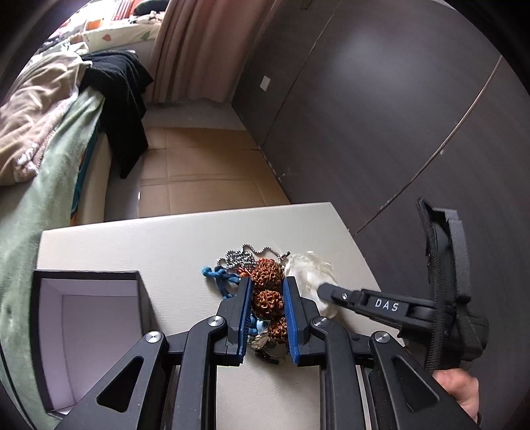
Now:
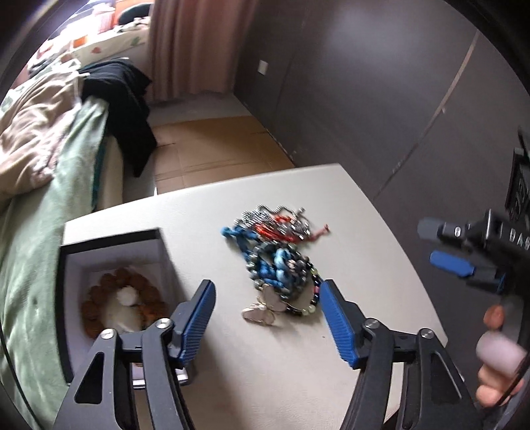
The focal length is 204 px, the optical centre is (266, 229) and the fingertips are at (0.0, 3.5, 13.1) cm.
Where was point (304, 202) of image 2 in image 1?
[290, 243]
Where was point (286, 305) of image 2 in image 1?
[262, 352]
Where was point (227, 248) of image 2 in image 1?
[207, 288]
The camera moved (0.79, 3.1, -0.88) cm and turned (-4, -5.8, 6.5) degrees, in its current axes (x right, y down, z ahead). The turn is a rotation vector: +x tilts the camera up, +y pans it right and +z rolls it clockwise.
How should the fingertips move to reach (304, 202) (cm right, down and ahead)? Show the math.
In image 1: (290, 243)
Lens distortion: small
Without the rotation = (290, 243) rotated by (4, 5.8, -6.5) degrees = (312, 225)
Shift in y = 225 - 202 = 23 px
Pixels from centre = 225 - 229 = -4 px
Depth = (focal length * move down - pixels from centre * move ahead) / shift = (204 * 3.1 - (-4) * (-0.88)) / 23 = (632.4 - 3.52) / 23 = 628.88 / 23 = 27.3 cm
Right of the camera = (x - centre x) * depth / focal length = (304 - 266) * 27.3 / 204 = 5.1 cm
Down from the camera = (y - centre y) * depth / focal length = (202 - 229) * 27.3 / 204 = -3.6 cm
From the fingertips = (right, down, depth) - fingertips = (5.1, -3.6, 27.3) - (0.0, 3.5, 13.1) = (5.1, -7.1, 14.2) cm
Would closing now pinch that exact spot? no
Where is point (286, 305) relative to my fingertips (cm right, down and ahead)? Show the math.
In image 1: (262, 352)
Lens distortion: too large to triangulate
Depth ≈ 17.5 cm
Right of the camera ≈ 1.8 cm
Down from the camera ≈ 6.9 cm
From the fingertips = (right, down, depth) - fingertips = (1.8, 6.9, 17.5) - (0.0, 3.5, 13.1) = (1.8, 3.4, 4.4) cm
Would closing now pinch that exact spot? no
